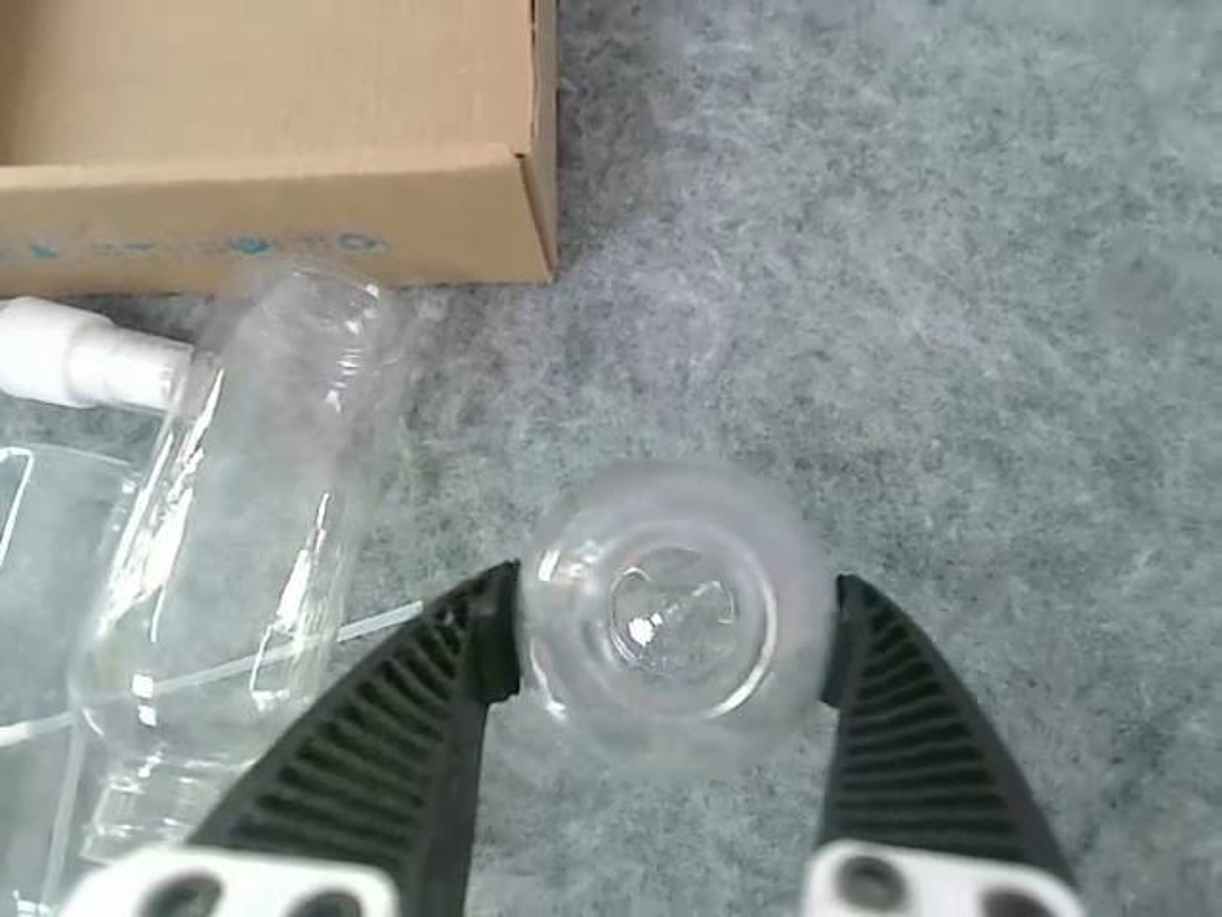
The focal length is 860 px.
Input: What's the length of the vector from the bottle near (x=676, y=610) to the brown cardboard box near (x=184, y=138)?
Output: around 7.4 in
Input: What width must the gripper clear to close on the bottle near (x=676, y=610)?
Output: around 1.8 in
